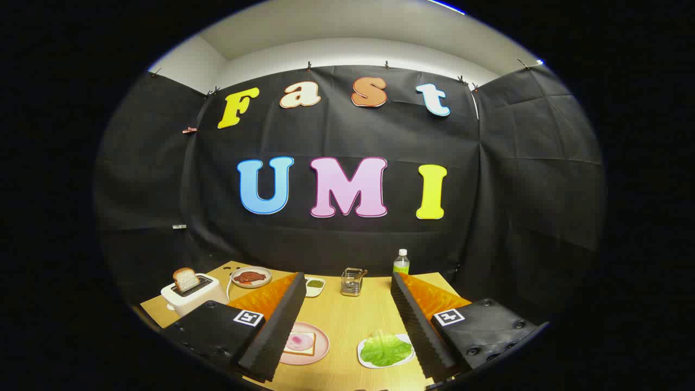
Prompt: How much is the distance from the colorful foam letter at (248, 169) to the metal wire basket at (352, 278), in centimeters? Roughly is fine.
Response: 81cm

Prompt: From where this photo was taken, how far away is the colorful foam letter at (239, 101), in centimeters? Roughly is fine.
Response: 83cm

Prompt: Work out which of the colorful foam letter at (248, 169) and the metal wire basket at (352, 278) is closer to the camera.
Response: The metal wire basket

